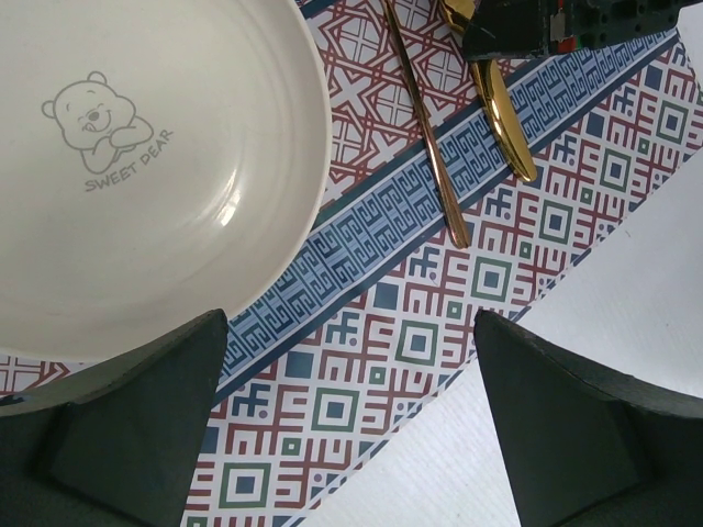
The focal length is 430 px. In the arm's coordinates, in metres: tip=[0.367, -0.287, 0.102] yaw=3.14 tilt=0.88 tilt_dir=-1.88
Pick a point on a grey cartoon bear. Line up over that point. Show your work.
Grey cartoon bear: pixel (101, 125)
Going straight down, the gripper lands at: (296, 292)
Error right in the image ≈ -0.089 m
Error up in the image ≈ 0.080 m
Image right, in the arm's axes = (cos(yaw), sin(yaw)) = (cos(3.14), sin(3.14)) = (-1.000, 0.002)
Image up, in the arm's axes = (-sin(yaw), cos(yaw)) = (-0.002, -1.000)
Move = error right · image right + error up · image up = -0.089 · (-1.000, 0.002) + 0.080 · (-0.002, -1.000) = (0.089, -0.080) m
Goal = tip + move = (0.367, -0.287) + (0.089, -0.080) = (0.456, -0.367) m
Distance to move = √(0.089² + (-0.080)²) = 0.120 m
Lined up before moving (within 0.02 m)? 0.120 ≥ 0.02, so no
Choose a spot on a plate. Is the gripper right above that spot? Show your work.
Plate: pixel (167, 123)
Going straight down, the gripper lands at: (296, 292)
Error right in the image ≈ -0.061 m
Error up in the image ≈ 0.083 m
Image right, in the arm's axes = (cos(yaw), sin(yaw)) = (cos(3.14), sin(3.14)) = (-1.000, 0.002)
Image up, in the arm's axes = (-sin(yaw), cos(yaw)) = (-0.002, -1.000)
Move = error right · image right + error up · image up = -0.061 · (-1.000, 0.002) + 0.083 · (-0.002, -1.000) = (0.061, -0.083) m
Goal = tip + move = (0.367, -0.287) + (0.061, -0.083) = (0.428, -0.370) m
Distance to move = √(0.061² + (-0.083)²) = 0.103 m
Lined up (within 0.02 m)? 0.103 ≥ 0.02, so no
